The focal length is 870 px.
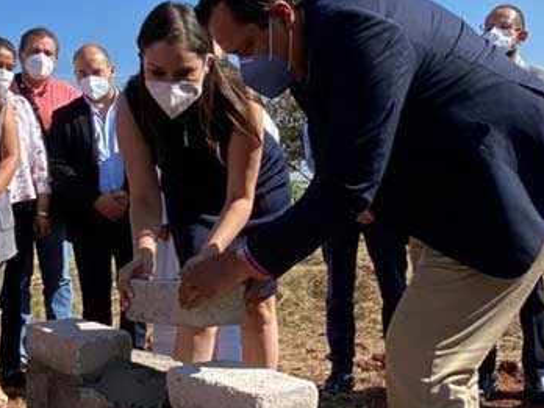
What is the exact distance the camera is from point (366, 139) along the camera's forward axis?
2.28 meters

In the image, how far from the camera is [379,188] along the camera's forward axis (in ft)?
8.20

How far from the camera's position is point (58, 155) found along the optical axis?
5.23m

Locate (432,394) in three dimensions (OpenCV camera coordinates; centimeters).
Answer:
(43, 52, 237)

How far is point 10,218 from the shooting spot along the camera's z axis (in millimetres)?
4867

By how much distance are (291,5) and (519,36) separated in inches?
118

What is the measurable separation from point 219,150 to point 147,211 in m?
0.39

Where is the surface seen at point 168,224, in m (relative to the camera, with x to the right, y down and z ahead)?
(-0.45, 0.09, 3.76)

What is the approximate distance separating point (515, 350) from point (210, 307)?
4.13 m

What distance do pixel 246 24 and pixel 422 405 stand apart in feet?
3.84

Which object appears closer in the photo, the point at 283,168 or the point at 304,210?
the point at 304,210

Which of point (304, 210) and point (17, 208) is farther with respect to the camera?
point (17, 208)

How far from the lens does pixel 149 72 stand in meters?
3.53

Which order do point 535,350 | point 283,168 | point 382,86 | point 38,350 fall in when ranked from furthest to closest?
point 535,350
point 283,168
point 38,350
point 382,86

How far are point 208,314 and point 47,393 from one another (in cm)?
65

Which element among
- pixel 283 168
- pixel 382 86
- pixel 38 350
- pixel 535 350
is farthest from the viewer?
pixel 535 350

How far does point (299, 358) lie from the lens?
20.5 feet

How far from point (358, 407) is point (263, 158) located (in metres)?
1.76

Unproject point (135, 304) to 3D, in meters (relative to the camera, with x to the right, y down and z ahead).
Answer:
(-0.46, 0.34, 2.97)

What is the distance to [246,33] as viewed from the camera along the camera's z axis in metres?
2.50

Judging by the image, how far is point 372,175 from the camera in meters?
2.29

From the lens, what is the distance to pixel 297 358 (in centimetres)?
626
